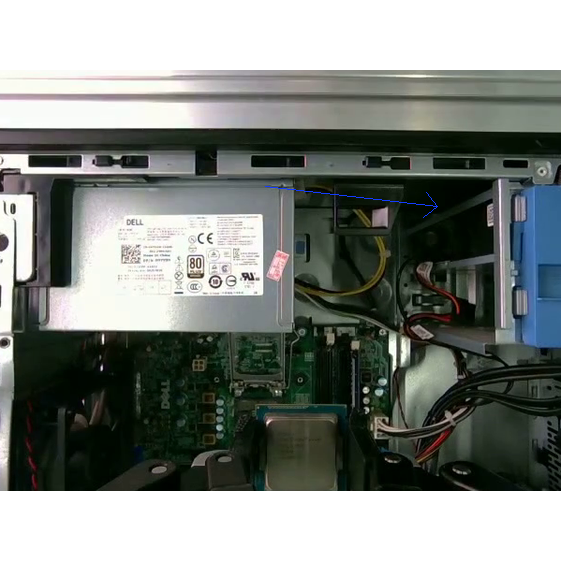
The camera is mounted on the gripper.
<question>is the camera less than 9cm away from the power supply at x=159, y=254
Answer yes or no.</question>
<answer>No.</answer>
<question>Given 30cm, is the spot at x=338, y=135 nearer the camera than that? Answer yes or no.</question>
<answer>Yes.</answer>
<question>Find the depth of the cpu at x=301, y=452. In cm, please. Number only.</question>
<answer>14.8</answer>
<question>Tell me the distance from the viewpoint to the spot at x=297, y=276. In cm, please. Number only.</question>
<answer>34.8</answer>
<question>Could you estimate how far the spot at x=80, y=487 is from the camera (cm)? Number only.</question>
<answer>21.4</answer>
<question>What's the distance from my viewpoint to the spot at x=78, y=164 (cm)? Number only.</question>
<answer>18.6</answer>
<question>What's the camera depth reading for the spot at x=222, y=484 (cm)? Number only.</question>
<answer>9.1</answer>
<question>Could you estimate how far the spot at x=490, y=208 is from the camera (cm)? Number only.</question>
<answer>20.6</answer>
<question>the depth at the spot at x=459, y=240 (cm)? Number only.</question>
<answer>24.8</answer>
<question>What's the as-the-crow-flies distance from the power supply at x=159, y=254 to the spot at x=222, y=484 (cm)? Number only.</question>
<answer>13.1</answer>
